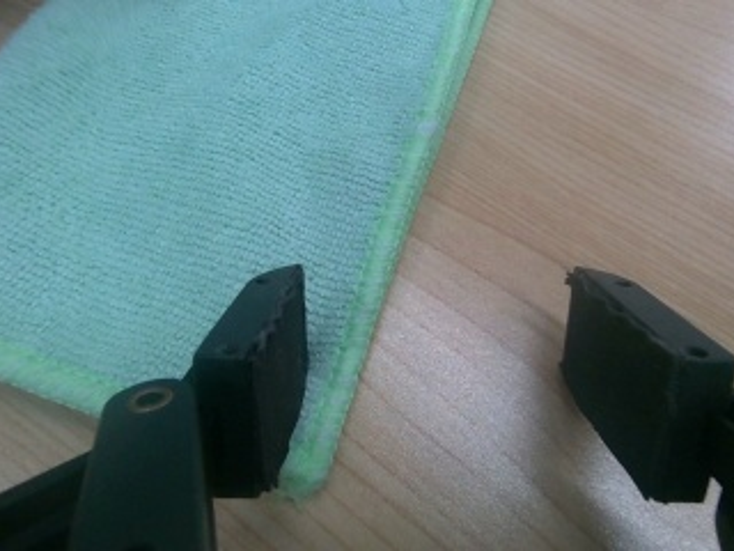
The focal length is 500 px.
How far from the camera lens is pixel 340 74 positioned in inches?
5.21

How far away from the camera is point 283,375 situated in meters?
0.08

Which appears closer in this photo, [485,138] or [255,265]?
[255,265]

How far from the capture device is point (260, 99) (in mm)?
129

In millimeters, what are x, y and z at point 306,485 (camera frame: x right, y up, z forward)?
(-12, -41, 99)

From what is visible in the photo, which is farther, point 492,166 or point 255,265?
point 492,166

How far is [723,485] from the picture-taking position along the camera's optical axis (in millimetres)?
62

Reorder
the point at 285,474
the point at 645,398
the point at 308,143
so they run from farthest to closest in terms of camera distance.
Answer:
the point at 308,143 > the point at 285,474 > the point at 645,398

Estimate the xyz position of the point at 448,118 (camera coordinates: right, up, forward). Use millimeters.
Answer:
(22, 42, 133)

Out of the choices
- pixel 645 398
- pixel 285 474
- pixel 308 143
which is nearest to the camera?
pixel 645 398

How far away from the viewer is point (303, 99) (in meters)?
0.13

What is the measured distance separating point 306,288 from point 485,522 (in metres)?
0.06

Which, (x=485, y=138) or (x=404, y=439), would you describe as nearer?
(x=404, y=439)

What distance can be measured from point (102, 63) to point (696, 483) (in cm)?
16.8

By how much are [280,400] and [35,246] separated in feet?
0.23

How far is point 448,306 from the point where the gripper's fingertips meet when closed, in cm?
0.4

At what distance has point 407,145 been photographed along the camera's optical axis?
0.387ft

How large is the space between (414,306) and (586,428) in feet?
0.15

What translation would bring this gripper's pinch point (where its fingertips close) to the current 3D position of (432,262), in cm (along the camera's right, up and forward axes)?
(0.1, 0.9, 0.7)

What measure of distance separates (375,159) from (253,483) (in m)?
0.07

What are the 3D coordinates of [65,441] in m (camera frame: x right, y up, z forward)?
(-0.062, -0.034, 0.105)

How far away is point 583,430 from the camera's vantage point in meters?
0.10

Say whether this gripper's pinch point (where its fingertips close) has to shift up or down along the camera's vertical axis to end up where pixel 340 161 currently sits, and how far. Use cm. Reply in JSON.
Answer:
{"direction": "up", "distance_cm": 3.3}

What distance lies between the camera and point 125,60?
143 millimetres

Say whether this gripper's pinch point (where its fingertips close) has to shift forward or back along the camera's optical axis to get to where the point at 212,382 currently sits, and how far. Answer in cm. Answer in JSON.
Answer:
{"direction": "back", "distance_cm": 4.6}

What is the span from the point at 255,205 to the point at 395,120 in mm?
41

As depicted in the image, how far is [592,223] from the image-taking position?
121 millimetres
